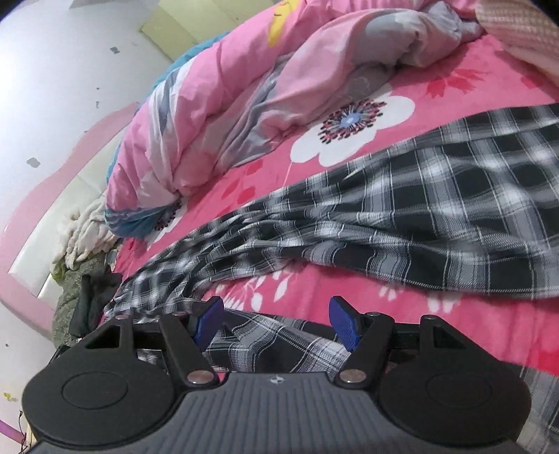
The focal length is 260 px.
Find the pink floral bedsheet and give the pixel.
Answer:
(349, 293)

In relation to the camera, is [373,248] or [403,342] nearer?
[403,342]

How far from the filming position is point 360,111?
1.322 ft

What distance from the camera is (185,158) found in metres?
0.574

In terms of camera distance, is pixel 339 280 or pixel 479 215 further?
pixel 339 280

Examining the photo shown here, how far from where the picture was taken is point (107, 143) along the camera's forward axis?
1.220 m

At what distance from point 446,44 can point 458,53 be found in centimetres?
5.8

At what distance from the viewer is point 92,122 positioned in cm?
120.9

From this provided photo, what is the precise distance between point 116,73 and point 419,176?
83.57 inches

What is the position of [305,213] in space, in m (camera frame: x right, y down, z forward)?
(0.030, -0.028, 0.279)

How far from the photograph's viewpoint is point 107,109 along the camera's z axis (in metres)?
1.304

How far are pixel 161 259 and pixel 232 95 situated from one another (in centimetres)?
37.9

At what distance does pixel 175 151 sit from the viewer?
55.1 cm

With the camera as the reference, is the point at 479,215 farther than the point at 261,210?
No

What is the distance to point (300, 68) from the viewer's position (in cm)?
41.6

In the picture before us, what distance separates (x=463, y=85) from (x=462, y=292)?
1.130 feet

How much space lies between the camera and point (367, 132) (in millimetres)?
351

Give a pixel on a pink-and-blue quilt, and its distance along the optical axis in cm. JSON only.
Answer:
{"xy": [244, 87], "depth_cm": 49.0}

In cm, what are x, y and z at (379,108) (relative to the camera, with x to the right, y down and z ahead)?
(16.9, -21.8, 37.3)
